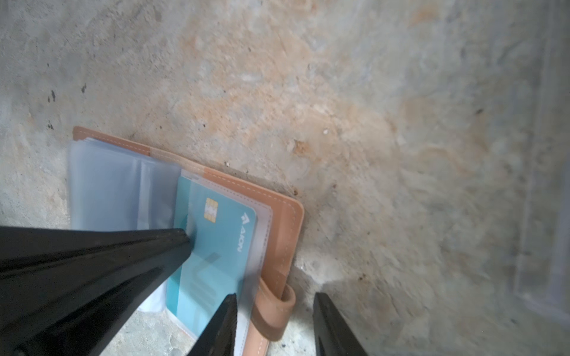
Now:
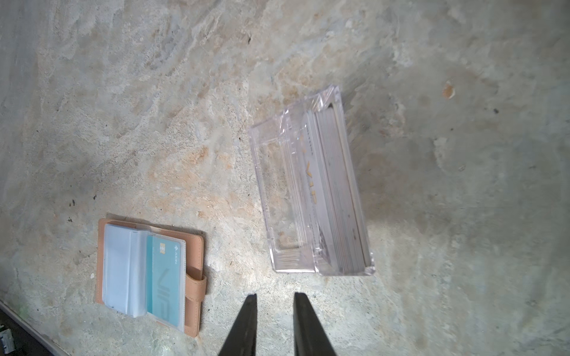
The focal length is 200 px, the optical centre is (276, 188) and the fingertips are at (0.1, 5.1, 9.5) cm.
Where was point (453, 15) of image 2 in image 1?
out of view
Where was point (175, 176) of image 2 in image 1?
[244, 46]
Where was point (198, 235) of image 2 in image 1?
[292, 202]
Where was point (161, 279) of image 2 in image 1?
[201, 268]
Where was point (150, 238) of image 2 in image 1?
[186, 183]
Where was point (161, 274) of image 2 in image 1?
[203, 260]
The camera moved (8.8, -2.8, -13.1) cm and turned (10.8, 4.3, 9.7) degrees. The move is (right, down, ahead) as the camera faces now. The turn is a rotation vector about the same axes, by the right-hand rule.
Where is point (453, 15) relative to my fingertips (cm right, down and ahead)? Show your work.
Same point in image 1: out of view, so can't triangulate
Depth ≈ 15.2 cm
Right of the camera ≈ 13.5 cm
Down from the camera ≈ -12.3 cm
Offset = (right, down, depth) - fingertips = (13.5, -12.3, 15.2) - (0.1, 5.1, 9.5) = (13.4, -17.4, 5.7) cm
Between the fingers? no
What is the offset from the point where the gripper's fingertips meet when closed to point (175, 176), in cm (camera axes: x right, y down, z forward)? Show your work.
Same point in image 1: (244, 46)
Lens distortion: small
Without the rotation = (244, 46) rotated by (-10.8, -4.3, -9.7) degrees = (214, 102)
Shift in y = 102 - 176 = -74 px
Pixels from centre = 102 - 188 = -86 px
Depth = (focal length × move down - pixels from centre × move ahead) / shift = (200 × (-2.8) - (-86) × (-13.1)) / (-74) = (-560 - 1126.6) / (-74) = -1686.6 / (-74) = 22.8 cm
Right of the camera = (x - centre x) × depth / focal length = (175 - 276) × 22.8 / 200 = -11.5 cm
Down from the camera = (y - centre y) × depth / focal length = (176 - 188) × 22.8 / 200 = -1.4 cm
Offset = (right, down, depth) - fingertips = (-11.5, -1.4, 22.8) - (0.1, 5.1, 9.5) = (-11.6, -6.5, 13.3) cm
Between the fingers? no
